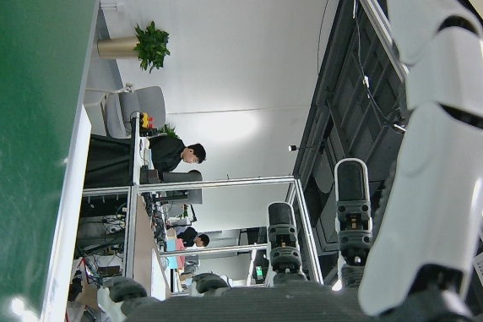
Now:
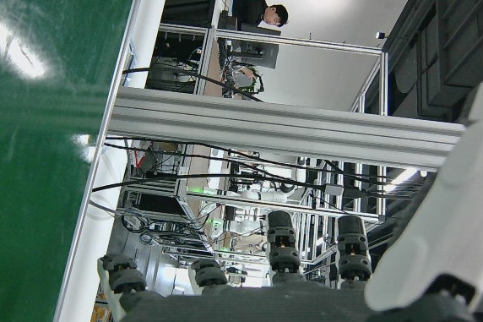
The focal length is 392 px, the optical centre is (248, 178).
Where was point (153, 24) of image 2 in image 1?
[72, 225]
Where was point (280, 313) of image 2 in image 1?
on the gripper
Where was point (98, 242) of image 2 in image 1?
out of view
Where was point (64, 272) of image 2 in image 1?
out of view
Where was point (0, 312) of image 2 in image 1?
out of view
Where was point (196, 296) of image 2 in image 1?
on the gripper
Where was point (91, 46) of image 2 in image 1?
out of view
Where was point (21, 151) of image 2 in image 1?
out of view
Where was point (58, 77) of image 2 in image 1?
out of view
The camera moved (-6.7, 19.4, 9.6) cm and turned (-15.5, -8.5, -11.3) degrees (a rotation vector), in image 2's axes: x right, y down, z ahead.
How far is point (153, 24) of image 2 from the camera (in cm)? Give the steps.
Same point in image 1: (72, 225)
Lens distortion: small
Without the rotation = (72, 225) rotated by (15.5, 8.5, 11.3) degrees = (141, 90)
Shift in y = 90 - 24 = 66 px
Pixels from centre = 90 - 178 = -88 px
Depth = (focal length * move down - pixels from centre * move ahead) / shift = (392 * 19.4 - (-88) * 9.6) / 66 = (7604.8 - (-844.8)) / 66 = 8449.6 / 66 = 128.0 cm
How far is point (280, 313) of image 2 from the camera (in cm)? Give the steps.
Same point in image 1: it moves with the camera, so can't triangulate
Estimated depth ~ 11.1 cm
